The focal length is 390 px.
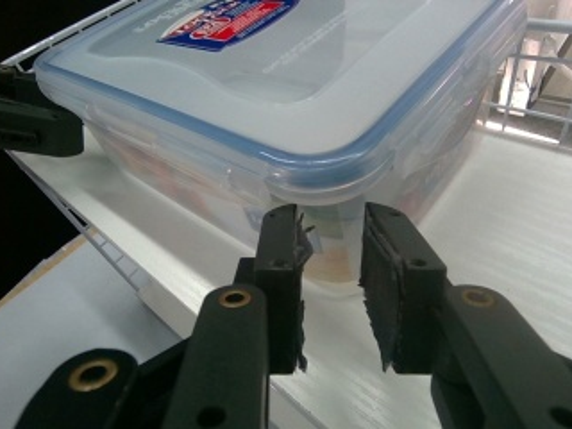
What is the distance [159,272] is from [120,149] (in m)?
0.07

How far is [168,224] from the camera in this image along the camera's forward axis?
191mm

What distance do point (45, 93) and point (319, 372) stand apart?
183 mm

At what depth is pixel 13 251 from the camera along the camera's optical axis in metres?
1.18

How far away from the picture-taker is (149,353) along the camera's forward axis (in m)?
0.38

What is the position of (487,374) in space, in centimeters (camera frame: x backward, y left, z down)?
(-5.2, -2.7, 2.2)

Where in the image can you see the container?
(277, 99)

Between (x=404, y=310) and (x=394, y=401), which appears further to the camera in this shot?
(x=394, y=401)

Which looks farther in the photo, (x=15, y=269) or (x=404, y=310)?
(x=15, y=269)

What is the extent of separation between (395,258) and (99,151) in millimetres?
234

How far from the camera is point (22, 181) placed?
113.9 centimetres

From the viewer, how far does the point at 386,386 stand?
0.384 feet

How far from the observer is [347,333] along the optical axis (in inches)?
5.18

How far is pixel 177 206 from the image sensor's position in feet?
0.65

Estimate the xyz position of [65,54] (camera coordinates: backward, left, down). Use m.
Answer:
(-0.189, 0.106, -0.077)

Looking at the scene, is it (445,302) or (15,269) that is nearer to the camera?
(445,302)

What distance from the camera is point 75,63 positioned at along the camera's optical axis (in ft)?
0.59

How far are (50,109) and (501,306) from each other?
9.54 inches
